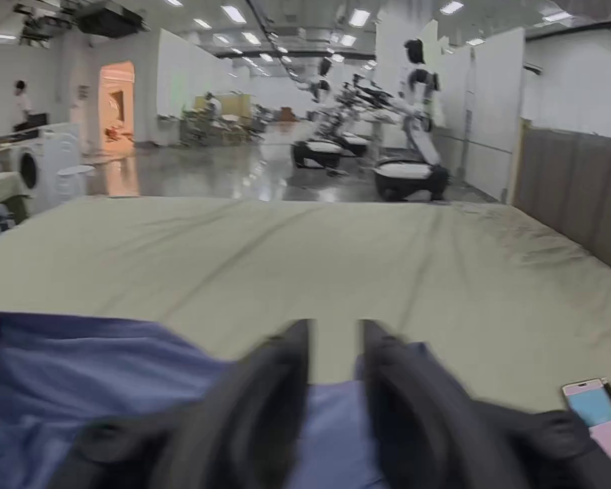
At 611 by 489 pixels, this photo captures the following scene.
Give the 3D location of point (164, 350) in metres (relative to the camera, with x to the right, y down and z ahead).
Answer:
(-0.200, 0.153, 0.361)

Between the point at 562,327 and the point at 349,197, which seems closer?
the point at 562,327

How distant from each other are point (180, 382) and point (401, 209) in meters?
0.877

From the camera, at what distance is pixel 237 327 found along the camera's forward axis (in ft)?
1.449

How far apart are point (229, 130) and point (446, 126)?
209.39 inches

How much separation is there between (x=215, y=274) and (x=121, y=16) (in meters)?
7.616

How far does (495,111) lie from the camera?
225.0cm

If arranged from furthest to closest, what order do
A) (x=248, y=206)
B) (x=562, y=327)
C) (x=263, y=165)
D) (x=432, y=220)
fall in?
(x=263, y=165) > (x=248, y=206) > (x=432, y=220) > (x=562, y=327)

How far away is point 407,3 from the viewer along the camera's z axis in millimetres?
4372

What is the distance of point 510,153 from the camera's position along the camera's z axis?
2.127 m

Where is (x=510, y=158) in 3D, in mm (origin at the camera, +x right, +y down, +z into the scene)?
(1926, -756, 2133)

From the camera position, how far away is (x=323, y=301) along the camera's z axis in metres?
0.507

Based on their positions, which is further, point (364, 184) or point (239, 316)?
point (364, 184)

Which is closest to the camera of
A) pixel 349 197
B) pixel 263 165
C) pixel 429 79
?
pixel 429 79

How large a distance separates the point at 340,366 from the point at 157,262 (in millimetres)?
469

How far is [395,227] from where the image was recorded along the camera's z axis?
2.713ft

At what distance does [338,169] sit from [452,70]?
2172mm

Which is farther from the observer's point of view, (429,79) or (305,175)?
(305,175)

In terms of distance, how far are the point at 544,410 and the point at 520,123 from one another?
1116 mm

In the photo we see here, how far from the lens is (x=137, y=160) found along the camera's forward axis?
495.5 centimetres

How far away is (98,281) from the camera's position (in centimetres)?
51.5

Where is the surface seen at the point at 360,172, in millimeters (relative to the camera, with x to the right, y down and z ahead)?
(761, -1004, 3849)

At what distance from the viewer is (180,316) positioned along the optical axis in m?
0.453
